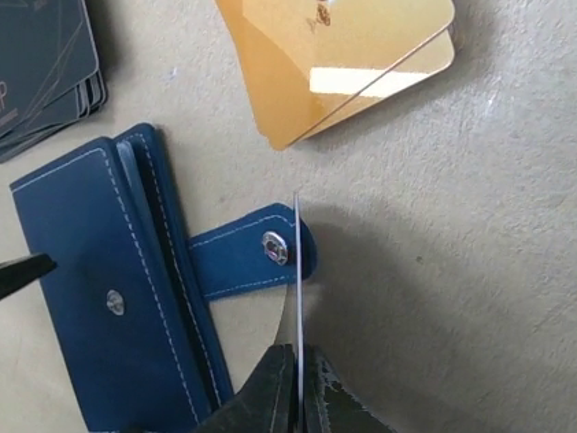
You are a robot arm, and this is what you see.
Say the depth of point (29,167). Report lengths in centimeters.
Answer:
Roughly 25.8 centimeters.
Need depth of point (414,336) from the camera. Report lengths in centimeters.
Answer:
Roughly 14.9 centimeters.
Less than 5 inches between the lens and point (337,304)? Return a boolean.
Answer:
False
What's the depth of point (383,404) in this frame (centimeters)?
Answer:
Roughly 15.8 centimeters.
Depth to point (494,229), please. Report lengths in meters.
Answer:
Roughly 0.133 meters.
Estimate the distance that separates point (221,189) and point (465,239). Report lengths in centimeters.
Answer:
Roughly 8.0 centimeters.
